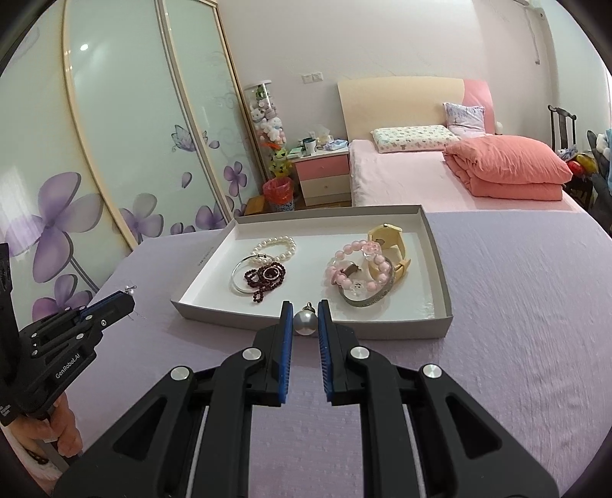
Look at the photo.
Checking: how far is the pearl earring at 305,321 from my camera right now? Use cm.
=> About 11.9 centimeters
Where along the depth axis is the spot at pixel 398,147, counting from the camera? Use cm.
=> About 147.7 centimeters
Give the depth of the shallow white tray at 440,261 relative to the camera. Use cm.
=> About 22.4 centimeters
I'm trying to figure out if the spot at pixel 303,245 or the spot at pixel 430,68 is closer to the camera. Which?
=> The spot at pixel 303,245
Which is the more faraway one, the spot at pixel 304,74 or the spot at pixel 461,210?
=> The spot at pixel 304,74
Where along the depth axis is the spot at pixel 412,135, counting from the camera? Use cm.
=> About 149.4 centimeters
